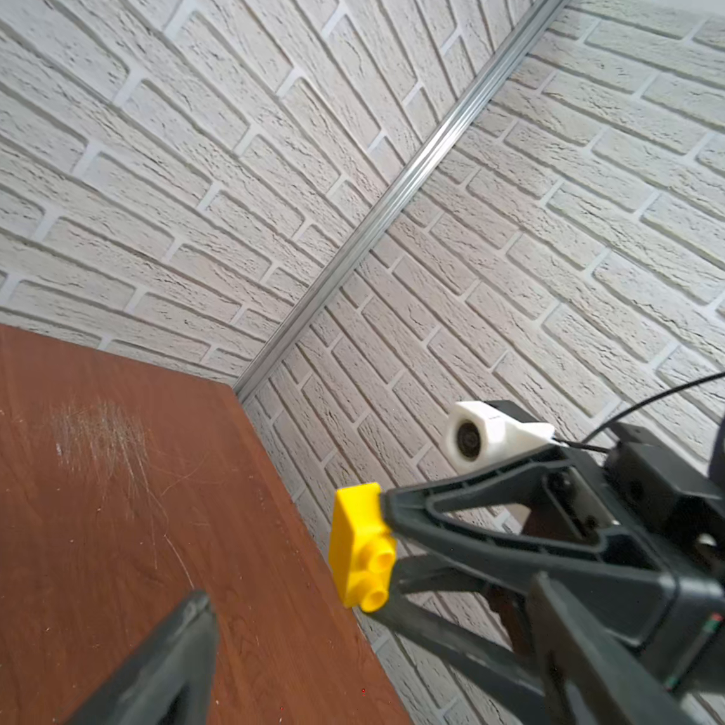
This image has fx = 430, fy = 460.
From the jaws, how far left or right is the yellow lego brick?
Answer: Left 0.6 centimeters
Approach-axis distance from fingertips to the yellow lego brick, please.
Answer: 3.4 centimeters
